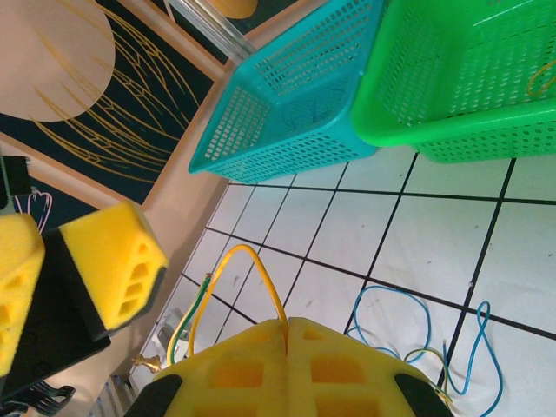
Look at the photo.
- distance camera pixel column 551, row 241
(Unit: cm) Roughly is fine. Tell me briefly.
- Estimated at 25 centimetres.
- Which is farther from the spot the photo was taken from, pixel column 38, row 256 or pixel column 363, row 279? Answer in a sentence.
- The farther one is pixel column 363, row 279.
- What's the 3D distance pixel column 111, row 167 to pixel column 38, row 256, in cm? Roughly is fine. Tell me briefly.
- About 60 centimetres apart.
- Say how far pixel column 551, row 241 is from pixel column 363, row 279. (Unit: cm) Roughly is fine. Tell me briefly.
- About 16 centimetres apart.
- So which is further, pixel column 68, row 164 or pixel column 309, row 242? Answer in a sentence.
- The farther one is pixel column 68, row 164.
